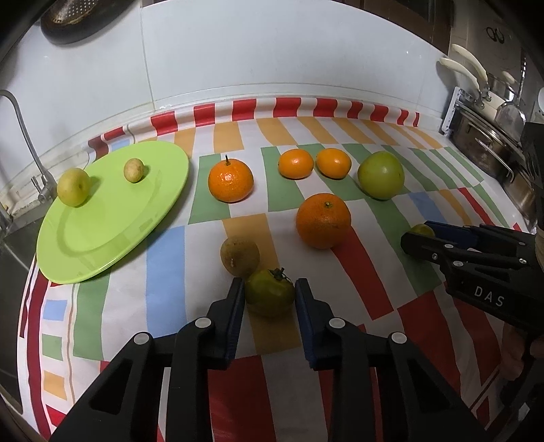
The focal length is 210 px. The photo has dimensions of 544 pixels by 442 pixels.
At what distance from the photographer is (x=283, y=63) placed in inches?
10.58

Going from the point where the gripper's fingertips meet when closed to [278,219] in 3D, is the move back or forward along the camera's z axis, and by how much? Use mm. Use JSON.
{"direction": "forward", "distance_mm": 45}

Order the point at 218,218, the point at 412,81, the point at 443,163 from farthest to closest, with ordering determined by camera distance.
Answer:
the point at 412,81, the point at 443,163, the point at 218,218

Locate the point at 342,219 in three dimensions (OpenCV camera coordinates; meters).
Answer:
(0.051, -0.008, 0.139)

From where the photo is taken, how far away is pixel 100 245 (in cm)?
14.7

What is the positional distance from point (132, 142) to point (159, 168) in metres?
0.16

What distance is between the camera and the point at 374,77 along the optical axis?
0.995 feet

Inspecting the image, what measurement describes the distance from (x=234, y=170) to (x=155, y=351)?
0.477 feet

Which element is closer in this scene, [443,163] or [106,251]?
[106,251]

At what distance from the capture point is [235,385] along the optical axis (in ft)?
0.31

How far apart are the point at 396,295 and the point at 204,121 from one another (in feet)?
1.16

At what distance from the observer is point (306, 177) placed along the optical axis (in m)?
0.21

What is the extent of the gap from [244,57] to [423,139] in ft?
1.28

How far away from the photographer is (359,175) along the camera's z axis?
0.628 feet

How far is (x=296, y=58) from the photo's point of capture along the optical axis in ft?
0.87

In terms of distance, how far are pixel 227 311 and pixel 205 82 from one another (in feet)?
1.13

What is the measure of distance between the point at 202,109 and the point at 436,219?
0.36 metres

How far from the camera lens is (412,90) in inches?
12.91

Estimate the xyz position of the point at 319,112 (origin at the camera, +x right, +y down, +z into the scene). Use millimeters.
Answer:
(92, -218, 334)

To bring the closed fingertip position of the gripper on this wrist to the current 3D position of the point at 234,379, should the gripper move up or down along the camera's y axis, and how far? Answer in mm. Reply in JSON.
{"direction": "down", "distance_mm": 51}

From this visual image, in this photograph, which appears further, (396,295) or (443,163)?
(443,163)

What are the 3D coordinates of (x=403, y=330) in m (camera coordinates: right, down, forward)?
(0.094, 0.070, 0.112)

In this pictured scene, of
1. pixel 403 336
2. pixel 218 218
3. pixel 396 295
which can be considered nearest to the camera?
pixel 403 336

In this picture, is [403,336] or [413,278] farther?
[413,278]

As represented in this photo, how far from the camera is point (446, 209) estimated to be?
0.637 ft

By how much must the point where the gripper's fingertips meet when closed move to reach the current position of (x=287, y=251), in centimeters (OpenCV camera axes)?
(1.4, -2.0, 2.5)

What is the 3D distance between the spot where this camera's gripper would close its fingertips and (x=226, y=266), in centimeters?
3.0
